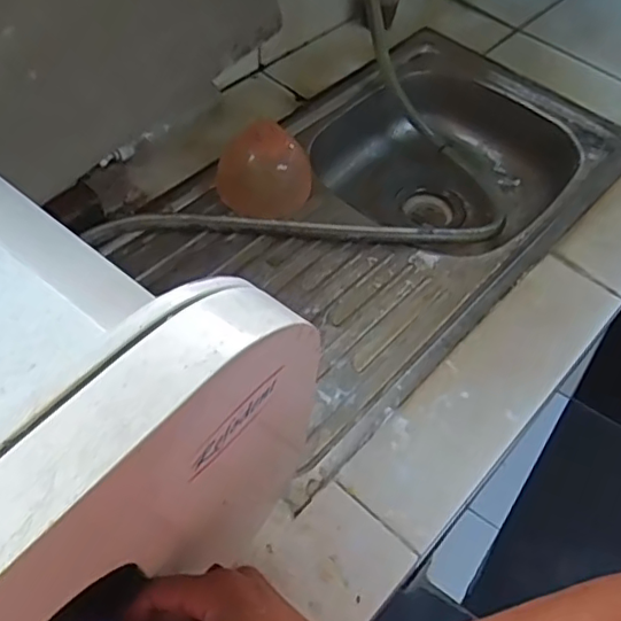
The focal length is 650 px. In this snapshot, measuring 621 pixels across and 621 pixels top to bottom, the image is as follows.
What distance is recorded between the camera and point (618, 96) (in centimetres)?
97.8

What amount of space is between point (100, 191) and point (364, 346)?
39.4cm

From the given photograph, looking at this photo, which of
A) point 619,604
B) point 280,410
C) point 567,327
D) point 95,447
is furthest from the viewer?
point 567,327

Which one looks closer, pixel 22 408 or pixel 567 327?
pixel 22 408

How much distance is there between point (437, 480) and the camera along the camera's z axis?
2.056 ft

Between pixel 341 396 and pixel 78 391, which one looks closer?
pixel 78 391

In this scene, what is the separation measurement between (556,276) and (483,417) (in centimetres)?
21.3

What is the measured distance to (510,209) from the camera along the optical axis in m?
0.96

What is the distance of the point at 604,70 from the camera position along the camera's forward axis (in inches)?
40.50

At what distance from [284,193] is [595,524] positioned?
1126mm

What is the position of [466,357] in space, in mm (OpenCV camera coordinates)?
(169, 51, 703)

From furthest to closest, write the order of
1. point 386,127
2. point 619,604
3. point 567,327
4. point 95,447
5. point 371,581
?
point 386,127, point 567,327, point 371,581, point 619,604, point 95,447

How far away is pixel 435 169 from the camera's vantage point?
3.394 ft

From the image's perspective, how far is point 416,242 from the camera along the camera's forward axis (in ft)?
2.62

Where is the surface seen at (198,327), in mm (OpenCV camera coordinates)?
(-50, 8, 295)

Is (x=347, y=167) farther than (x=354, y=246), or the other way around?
(x=347, y=167)

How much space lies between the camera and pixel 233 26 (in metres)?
0.81

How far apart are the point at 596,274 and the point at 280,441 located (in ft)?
1.40

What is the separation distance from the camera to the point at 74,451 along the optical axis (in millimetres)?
257

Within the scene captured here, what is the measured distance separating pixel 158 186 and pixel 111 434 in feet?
2.12

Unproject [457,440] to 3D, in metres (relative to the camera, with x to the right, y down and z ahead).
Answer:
(0.148, 0.130, 0.654)

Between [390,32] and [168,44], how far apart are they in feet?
1.57

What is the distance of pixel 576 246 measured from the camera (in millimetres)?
784
